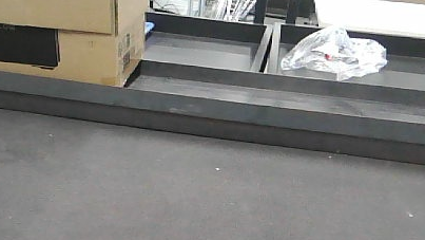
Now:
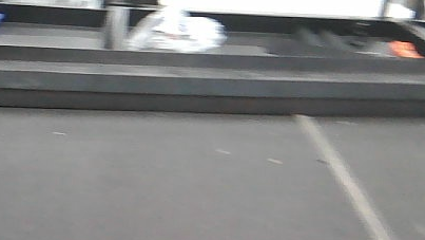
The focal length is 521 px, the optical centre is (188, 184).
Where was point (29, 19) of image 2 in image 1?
[180, 31]
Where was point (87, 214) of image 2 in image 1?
out of view
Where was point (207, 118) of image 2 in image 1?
[384, 166]
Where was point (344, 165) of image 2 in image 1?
out of view
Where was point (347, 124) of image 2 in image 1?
out of view
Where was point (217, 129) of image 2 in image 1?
[398, 181]
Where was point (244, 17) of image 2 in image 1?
[412, 41]
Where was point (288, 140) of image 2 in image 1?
out of view
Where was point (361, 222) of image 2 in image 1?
out of view
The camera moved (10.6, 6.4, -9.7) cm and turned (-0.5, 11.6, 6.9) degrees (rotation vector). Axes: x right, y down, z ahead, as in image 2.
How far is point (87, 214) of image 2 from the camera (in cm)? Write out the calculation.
Same point in image 1: out of view, so can't triangulate
Estimated depth ≈ 75.7 cm
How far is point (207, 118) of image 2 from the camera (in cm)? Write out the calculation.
Same point in image 1: (384, 166)
Lens distortion: small
Without the rotation = (384, 166) rotated by (0.5, -11.6, -6.9) degrees = (267, 146)
Disparity in x = 267 - 207 = 60 px
Pixels from centre = 267 - 188 = 79 px
Depth = (focal length × move right - pixels from centre × move ahead) / disparity = (521 × 10.6 - 79 × (-9.7)) / 60 = (5522.6 - (-766.3)) / 60 = 6288.9 / 60 = 104.8 cm
